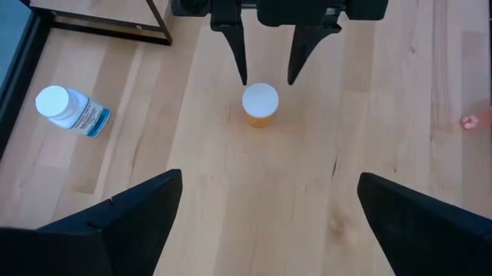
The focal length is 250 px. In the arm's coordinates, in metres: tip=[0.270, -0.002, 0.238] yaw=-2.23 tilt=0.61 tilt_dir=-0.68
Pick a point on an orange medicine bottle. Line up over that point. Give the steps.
Orange medicine bottle: pixel (260, 105)
Where the gripper would land: (253, 199)
Offset right in the picture ≈ 0.007 m
Offset up in the picture ≈ 0.112 m
Picture right, in the arm's axes = (cos(yaw), sin(yaw)) = (cos(-2.23), sin(-2.23)) = (-0.612, -0.790)
Picture up, in the arm's axes = (-sin(yaw), cos(yaw)) = (0.790, -0.612)
Move = offset right × picture right + offset up × picture up = 0.007 × (-0.612, -0.790) + 0.112 × (0.790, -0.612) = (0.084, -0.074) m
Goal = tip + move = (0.270, -0.002) + (0.084, -0.074) = (0.354, -0.076) m
Length of the move = √(0.084² + (-0.074)²) = 0.112 m
Lined up before moving (within 0.02 m)? 0.112 ≥ 0.02, so no
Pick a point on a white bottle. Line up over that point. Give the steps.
White bottle: pixel (73, 111)
Where the gripper would land: (253, 199)
Offset right in the picture ≈ -0.224 m
Offset up in the picture ≈ 0.103 m
Picture right, in the arm's axes = (cos(yaw), sin(yaw)) = (cos(-2.23), sin(-2.23)) = (-0.612, -0.790)
Picture up, in the arm's axes = (-sin(yaw), cos(yaw)) = (0.790, -0.612)
Move = offset right × picture right + offset up × picture up = -0.224 × (-0.612, -0.790) + 0.103 × (0.790, -0.612) = (0.218, 0.114) m
Goal = tip + move = (0.270, -0.002) + (0.218, 0.114) = (0.488, 0.112) m
Length of the move = √(0.218² + 0.114²) = 0.246 m
Lined up before moving (within 0.02 m)? 0.246 ≥ 0.02, so no
